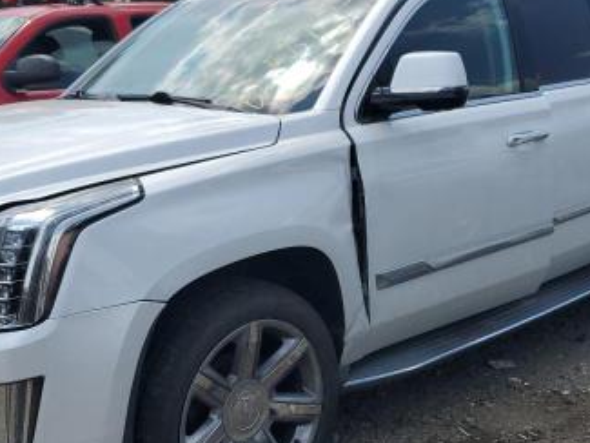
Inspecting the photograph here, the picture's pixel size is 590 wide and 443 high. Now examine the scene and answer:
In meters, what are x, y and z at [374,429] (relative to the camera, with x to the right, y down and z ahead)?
(0.33, 0.86, 3.87)

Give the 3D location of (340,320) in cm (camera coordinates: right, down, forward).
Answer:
(16, 35, 333)

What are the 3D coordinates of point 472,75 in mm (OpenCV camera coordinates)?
(734, -603, 3891)

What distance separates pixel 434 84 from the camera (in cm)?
324

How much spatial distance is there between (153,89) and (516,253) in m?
1.65

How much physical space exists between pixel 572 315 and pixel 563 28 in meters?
1.69

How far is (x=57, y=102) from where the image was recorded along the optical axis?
3.92m

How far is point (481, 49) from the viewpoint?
13.0 ft

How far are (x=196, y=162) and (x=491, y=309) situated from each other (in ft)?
5.62

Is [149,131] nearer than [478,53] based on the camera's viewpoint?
Yes

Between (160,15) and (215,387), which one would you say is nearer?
(215,387)

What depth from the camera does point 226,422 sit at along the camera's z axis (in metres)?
2.95

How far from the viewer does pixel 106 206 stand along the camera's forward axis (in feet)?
8.52

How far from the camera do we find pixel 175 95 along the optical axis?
364cm

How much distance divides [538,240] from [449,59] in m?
1.14

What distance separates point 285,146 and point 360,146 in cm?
31

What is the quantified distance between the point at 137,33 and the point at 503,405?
2.38 meters

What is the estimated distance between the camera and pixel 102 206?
102 inches

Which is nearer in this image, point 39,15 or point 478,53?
point 478,53

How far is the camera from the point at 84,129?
3.16 meters

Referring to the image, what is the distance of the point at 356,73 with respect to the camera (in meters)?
3.39

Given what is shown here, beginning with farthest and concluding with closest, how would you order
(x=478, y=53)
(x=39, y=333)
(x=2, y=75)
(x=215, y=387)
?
(x=2, y=75) → (x=478, y=53) → (x=215, y=387) → (x=39, y=333)

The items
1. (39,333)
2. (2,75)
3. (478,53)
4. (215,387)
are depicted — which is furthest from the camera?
(2,75)
